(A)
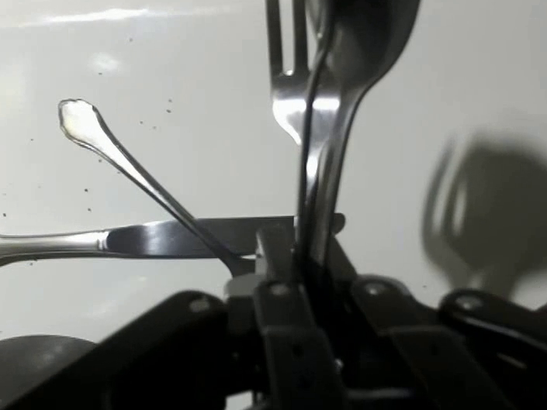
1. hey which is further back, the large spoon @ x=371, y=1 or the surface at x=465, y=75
surface at x=465, y=75
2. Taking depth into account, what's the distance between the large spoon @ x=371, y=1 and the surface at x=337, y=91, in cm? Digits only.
2.4
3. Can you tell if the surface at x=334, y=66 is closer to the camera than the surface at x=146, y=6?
Yes.
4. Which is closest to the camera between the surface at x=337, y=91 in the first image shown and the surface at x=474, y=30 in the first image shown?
surface at x=337, y=91 in the first image shown
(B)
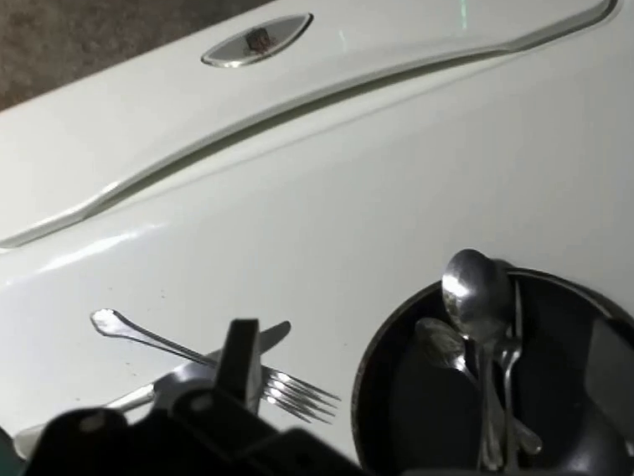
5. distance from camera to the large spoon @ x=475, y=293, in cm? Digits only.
40.6
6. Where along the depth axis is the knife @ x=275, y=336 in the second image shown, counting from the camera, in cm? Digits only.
44.9
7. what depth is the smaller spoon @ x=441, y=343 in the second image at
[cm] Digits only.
44.3
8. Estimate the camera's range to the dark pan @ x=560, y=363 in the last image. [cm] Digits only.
43.9
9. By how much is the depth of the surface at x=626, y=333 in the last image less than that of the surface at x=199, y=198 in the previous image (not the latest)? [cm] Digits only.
12.2
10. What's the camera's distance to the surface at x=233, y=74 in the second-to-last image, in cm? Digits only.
26.4
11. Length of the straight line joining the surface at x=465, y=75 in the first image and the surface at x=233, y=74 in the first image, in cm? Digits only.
9.9
